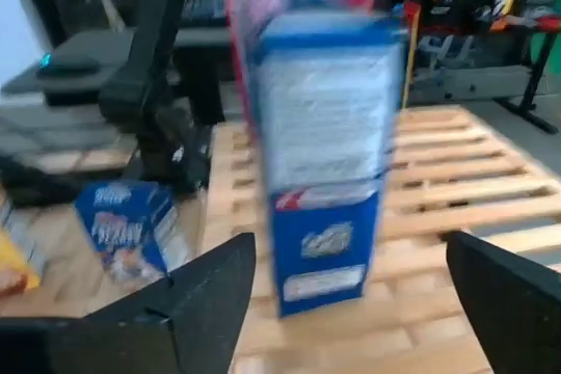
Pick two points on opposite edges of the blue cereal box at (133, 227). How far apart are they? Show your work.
Actual size ≈ 8.6 cm
Edge pixels: (93, 245), (175, 209)
Apparent size = √((175 − 93)² + (245 − 209)²) = 90 px
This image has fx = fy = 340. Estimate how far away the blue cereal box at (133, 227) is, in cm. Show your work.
Distance = focal length × actual size / apparent size = 340 × 8.6 / 90 = 32.5 cm
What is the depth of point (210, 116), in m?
0.855
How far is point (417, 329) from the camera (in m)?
0.150
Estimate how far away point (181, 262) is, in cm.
35.0
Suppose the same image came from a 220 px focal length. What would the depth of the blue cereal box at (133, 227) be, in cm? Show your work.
Distance = focal length × actual size / apparent size = 220 × 8.6 / 90 = 21.0 cm
